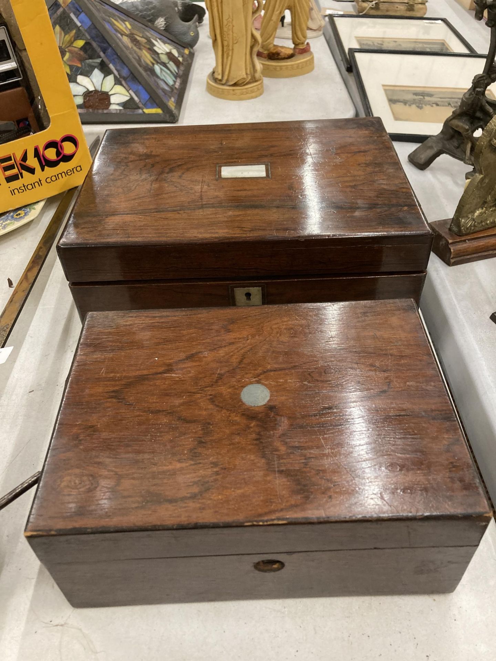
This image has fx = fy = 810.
how long is the thing, the dark wooden box side at (261, 538)
Round it. Write numbers in words. Thirty centimetres.
How long is the wooden jewellery box at (257, 457) in reality? Round it. Write numbers in words. Twenty-nine centimetres.
